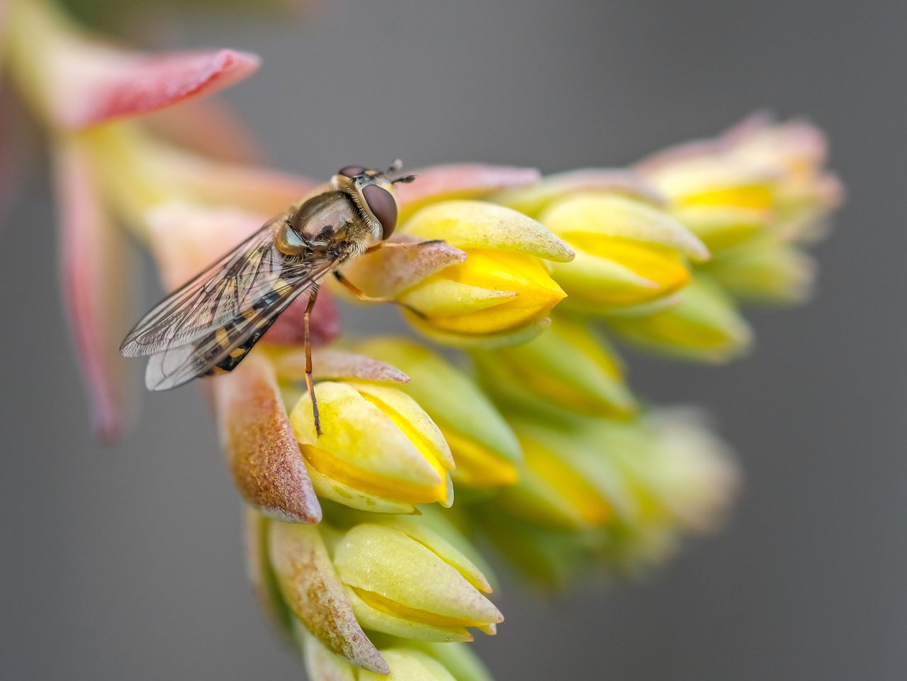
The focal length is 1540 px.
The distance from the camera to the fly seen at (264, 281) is five centimetres.
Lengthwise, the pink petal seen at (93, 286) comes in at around one centimetre.
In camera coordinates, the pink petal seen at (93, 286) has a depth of five centimetres.
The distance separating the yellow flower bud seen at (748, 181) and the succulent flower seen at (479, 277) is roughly one centimetre.
